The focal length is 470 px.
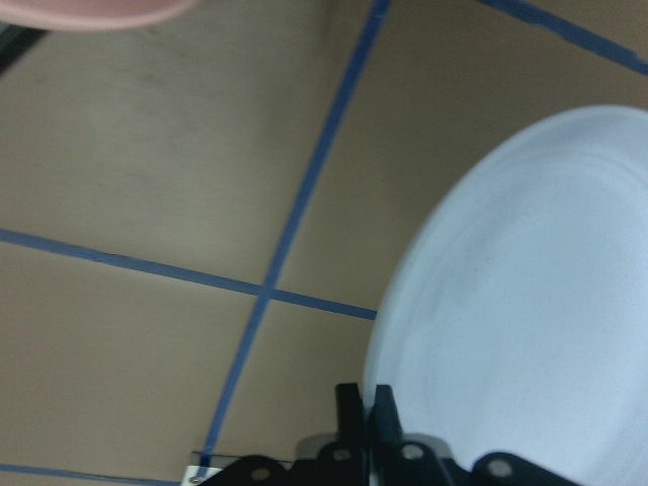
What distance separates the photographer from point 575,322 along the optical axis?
0.698 ft

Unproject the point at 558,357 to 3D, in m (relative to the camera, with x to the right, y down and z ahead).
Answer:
(0.106, 0.052, 0.215)

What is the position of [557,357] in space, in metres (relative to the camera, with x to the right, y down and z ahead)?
(0.105, 0.052, 0.215)

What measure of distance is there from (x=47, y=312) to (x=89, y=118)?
15.5cm

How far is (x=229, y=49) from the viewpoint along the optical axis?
0.279 m

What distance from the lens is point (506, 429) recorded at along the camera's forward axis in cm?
21.5

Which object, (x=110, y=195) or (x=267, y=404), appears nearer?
(x=110, y=195)

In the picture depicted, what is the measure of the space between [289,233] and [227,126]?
0.289 ft

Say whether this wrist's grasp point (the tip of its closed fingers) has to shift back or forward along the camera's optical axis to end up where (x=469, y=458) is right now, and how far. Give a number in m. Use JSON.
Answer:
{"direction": "forward", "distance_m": 0.046}

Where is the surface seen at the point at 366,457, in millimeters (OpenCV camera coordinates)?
(10, 52, 116)

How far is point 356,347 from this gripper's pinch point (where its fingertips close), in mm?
248

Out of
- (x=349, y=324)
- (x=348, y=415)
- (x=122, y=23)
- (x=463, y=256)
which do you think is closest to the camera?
(x=348, y=415)

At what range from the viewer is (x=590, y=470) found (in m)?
0.226

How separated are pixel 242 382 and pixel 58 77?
0.269 meters

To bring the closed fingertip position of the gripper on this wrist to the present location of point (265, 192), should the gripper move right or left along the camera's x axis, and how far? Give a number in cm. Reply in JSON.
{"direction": "left", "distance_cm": 5.5}

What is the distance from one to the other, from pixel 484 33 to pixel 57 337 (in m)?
0.374

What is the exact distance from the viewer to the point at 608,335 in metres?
0.218

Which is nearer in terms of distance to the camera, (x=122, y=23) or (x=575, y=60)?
(x=122, y=23)

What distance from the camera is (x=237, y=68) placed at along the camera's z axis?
0.934ft

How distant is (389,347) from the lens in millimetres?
179

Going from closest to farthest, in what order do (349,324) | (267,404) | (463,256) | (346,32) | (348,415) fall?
(348,415), (463,256), (346,32), (349,324), (267,404)

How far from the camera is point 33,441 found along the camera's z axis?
41.0cm

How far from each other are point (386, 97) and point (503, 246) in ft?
0.486

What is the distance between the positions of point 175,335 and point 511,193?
0.938 ft

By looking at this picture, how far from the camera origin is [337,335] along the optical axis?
39.7 cm

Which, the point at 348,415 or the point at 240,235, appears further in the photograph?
the point at 240,235

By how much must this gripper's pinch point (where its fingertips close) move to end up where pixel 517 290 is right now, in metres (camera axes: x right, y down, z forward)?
(0.070, -0.038, 0.043)
